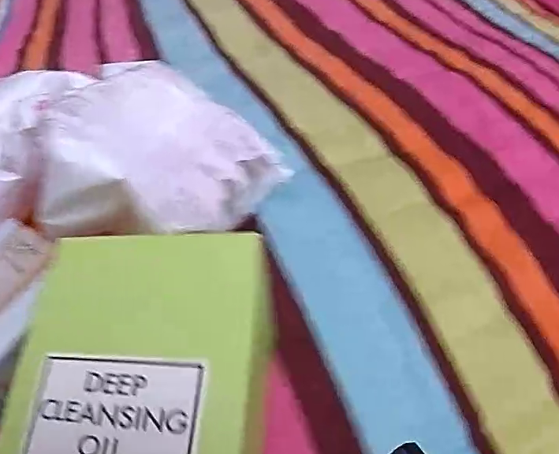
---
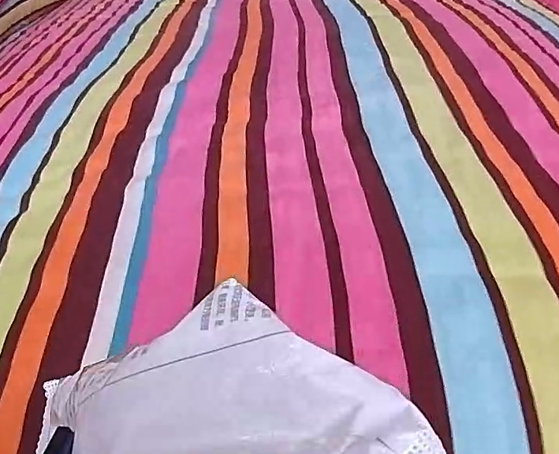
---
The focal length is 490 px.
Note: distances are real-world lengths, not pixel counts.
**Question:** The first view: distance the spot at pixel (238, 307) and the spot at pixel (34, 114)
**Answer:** Roughly 12.8 cm.

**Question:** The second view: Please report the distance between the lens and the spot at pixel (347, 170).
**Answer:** Roughly 28.7 cm.

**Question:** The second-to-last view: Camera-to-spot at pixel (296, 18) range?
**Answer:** Roughly 33.0 cm.

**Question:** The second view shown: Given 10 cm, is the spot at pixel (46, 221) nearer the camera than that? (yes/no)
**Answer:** No.

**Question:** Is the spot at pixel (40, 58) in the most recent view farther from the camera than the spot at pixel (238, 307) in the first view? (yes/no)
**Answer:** Yes.

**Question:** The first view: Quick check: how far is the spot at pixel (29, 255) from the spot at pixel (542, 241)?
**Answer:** Roughly 19.3 cm.

